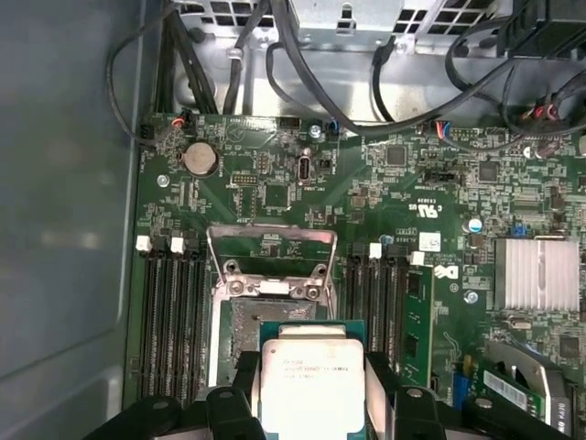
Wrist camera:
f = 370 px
The actual distance between the cover at pixel (x=272, y=233) and the finned silver heatsink at pixel (x=536, y=274) is close to 0.157 meters.
The estimated width of the coin battery at pixel (x=199, y=158) is 0.022 meters.
